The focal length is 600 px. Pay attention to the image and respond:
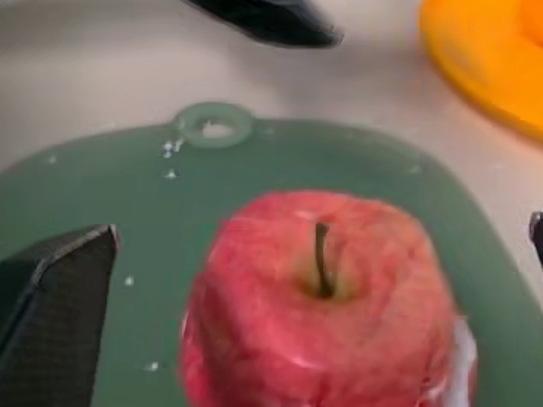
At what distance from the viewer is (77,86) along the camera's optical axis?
295mm

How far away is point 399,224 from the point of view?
14.8 centimetres

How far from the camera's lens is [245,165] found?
25.7cm

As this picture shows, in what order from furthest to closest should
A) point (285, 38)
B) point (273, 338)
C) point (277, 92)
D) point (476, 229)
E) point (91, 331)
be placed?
point (277, 92)
point (476, 229)
point (285, 38)
point (273, 338)
point (91, 331)

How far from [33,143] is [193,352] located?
0.16m

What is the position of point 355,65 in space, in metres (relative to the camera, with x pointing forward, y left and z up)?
(0.322, -0.046, 0.075)

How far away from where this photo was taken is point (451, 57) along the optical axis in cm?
32.5

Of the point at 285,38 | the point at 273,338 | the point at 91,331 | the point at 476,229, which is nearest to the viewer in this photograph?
the point at 91,331

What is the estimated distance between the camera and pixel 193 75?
30.7 cm

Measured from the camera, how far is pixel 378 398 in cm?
12.6

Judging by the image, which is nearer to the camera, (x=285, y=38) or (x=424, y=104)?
(x=285, y=38)

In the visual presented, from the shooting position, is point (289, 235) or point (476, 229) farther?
point (476, 229)

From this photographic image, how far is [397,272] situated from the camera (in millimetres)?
137

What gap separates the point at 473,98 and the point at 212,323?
0.733 ft

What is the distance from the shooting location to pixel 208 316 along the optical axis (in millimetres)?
138

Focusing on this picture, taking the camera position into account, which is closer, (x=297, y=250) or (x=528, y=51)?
(x=297, y=250)

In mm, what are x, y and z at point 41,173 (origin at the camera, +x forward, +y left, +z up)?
(247, 96, 13)

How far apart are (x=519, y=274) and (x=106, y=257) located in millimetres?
178

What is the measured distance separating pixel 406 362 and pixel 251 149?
15.6 centimetres

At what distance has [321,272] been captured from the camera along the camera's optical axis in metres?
0.14

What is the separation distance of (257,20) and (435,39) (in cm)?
18.4

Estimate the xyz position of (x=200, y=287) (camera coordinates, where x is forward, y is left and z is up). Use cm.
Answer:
(14.5, 1.7, -2.1)

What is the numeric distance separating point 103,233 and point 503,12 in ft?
1.15
